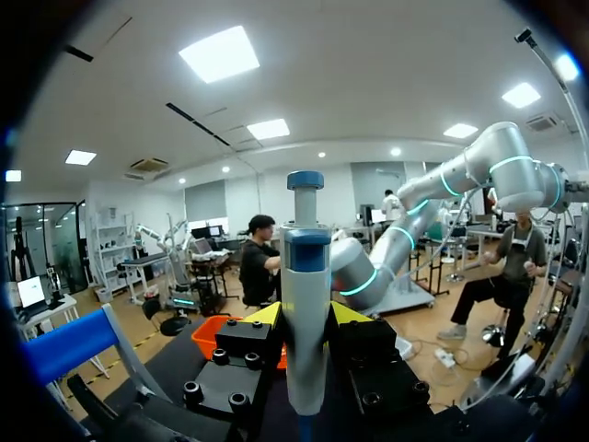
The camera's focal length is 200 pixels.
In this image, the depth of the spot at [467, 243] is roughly 2248 mm.
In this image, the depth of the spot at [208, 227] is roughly 5365 mm.
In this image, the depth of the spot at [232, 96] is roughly 1758 mm.
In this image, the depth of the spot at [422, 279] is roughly 2587 mm.
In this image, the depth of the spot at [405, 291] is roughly 2125 mm.
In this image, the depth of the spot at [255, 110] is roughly 2222 mm.
